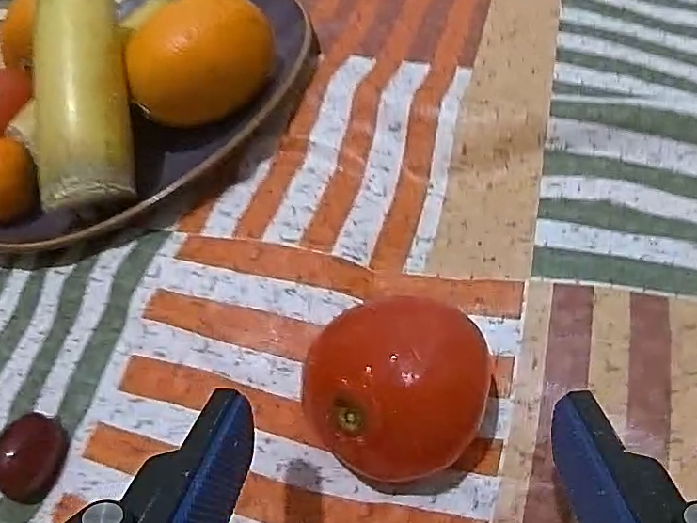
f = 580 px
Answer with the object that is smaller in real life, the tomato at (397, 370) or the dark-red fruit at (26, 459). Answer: The dark-red fruit
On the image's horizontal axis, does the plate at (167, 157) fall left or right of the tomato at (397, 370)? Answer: Left
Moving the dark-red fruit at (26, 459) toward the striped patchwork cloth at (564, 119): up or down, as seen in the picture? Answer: Up
